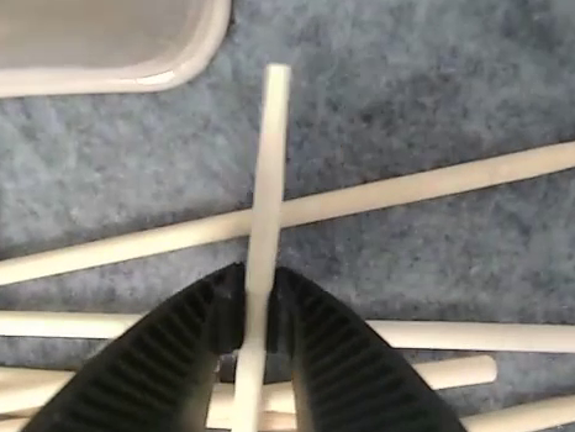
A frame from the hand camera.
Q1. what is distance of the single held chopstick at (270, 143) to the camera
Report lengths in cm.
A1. 11.9 cm

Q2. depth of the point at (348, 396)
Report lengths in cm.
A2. 9.1 cm

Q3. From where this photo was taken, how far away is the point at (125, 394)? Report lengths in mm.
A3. 90 mm

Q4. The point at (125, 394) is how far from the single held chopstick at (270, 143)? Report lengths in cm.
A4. 5.7 cm

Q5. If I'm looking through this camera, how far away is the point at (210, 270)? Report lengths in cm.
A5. 13.3 cm

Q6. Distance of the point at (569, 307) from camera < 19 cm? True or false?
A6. true

